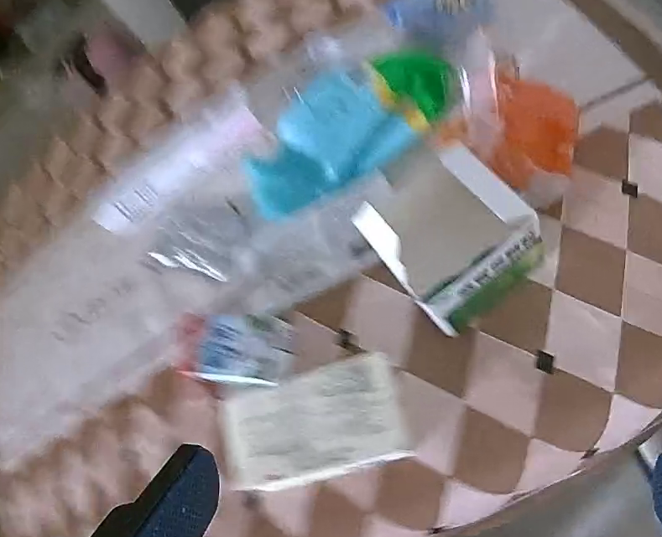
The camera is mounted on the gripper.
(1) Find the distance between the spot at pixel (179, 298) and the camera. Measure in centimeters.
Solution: About 45.0 centimeters.
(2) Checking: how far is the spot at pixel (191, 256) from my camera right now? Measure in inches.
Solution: About 18.3 inches.
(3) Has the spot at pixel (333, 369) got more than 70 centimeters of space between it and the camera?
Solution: No.
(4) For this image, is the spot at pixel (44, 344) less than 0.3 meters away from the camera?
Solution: No.
